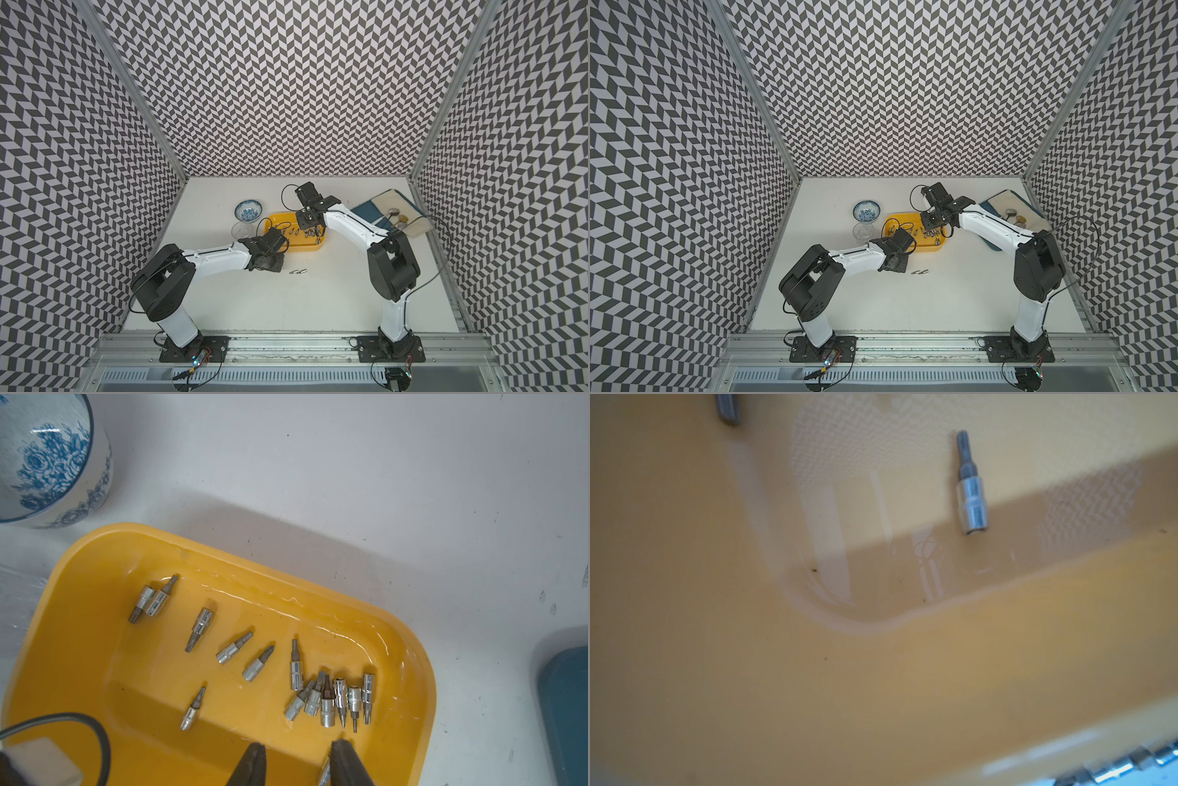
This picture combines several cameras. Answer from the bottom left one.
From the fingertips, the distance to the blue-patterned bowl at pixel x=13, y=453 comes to 305 mm.
